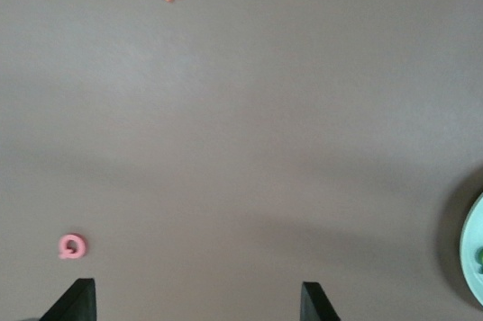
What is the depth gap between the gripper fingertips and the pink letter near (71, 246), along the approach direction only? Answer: 27.7 centimeters forward.
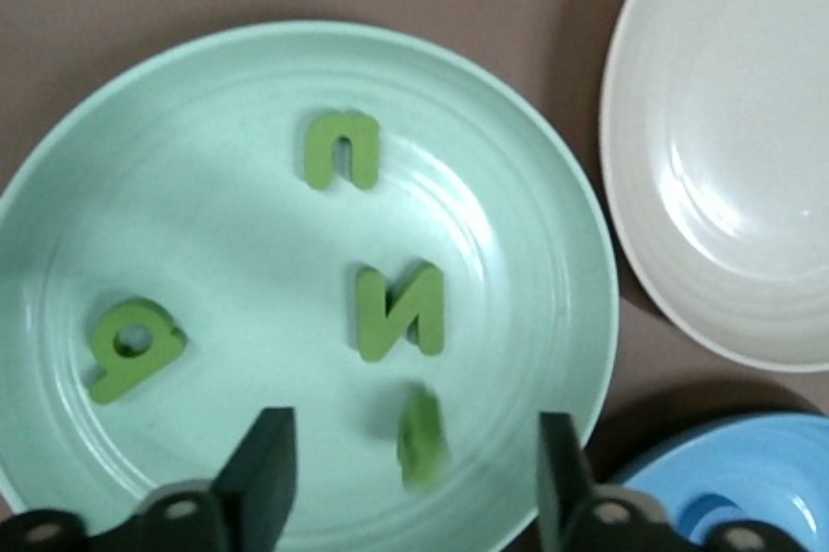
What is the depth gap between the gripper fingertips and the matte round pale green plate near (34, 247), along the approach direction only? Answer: 4.2 centimeters forward.
